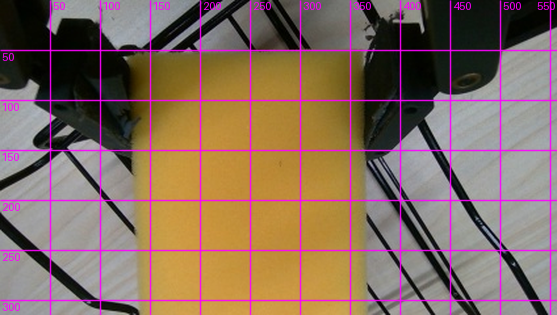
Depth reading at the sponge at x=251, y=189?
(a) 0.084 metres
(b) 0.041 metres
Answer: a
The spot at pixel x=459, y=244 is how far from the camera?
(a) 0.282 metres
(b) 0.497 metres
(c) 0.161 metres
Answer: c
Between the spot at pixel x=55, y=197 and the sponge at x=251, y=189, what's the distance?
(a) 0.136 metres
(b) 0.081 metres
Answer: a
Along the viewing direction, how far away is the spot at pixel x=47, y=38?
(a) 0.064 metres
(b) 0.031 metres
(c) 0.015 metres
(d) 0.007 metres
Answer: a
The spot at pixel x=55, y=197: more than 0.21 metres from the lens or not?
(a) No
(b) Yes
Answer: a
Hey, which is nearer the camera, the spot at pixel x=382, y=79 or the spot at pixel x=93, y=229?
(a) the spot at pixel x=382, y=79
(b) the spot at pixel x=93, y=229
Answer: a
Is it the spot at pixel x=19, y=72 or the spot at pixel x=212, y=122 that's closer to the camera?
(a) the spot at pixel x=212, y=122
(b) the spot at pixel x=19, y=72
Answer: b
